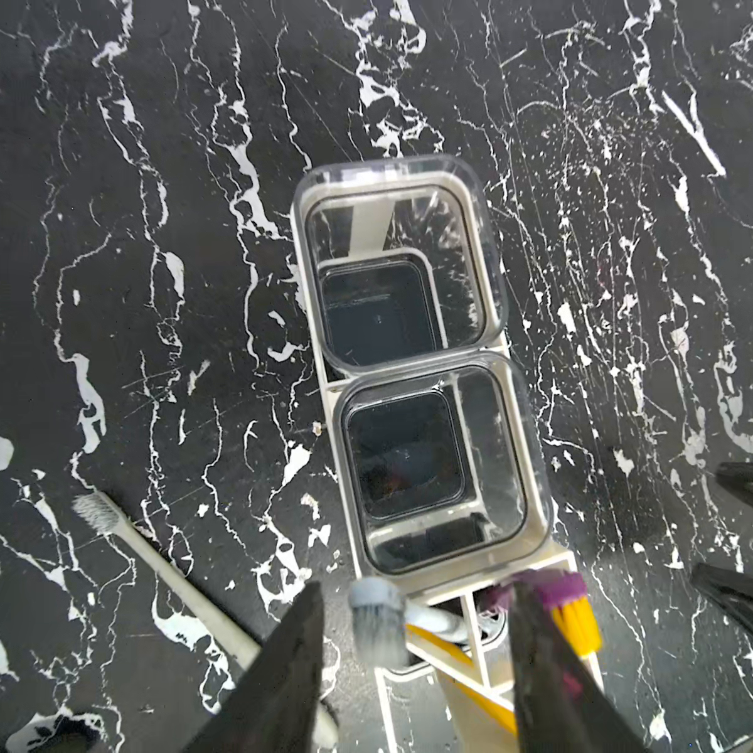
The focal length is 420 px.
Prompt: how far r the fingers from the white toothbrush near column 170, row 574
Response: about 19.4 cm

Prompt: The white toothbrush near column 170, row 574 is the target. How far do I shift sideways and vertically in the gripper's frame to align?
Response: left: 13.3 cm, down: 10.6 cm

